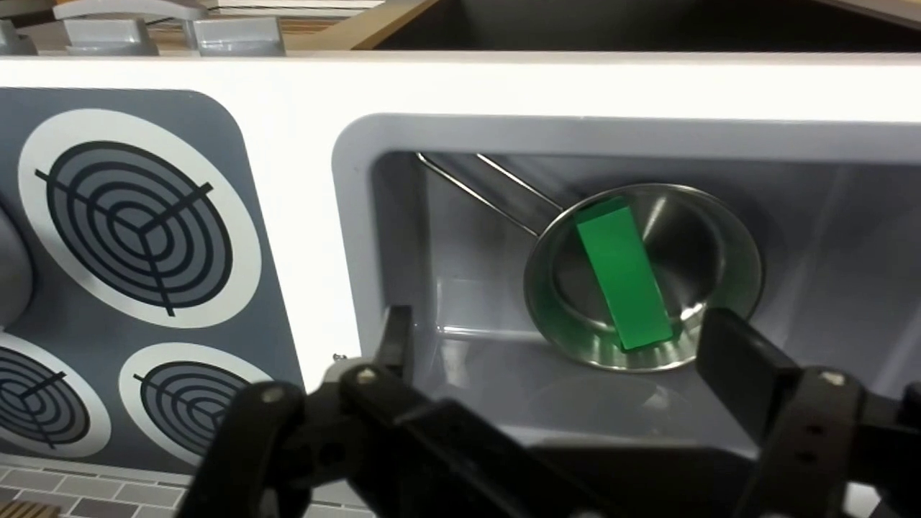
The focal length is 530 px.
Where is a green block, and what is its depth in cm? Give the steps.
Pixel: (606, 225)
Endpoints: (599, 284), (650, 264)
Size in the image = √((650 − 599)² + (284 − 264)²) = 55 px
True size ≈ 2.9 cm
Distance from the camera = focal length × true size ÷ size in the image = 530 × 2.9 ÷ 55 = 27.9 cm
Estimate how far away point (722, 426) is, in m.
0.292
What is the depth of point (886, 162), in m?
0.183
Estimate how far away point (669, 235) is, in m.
0.284
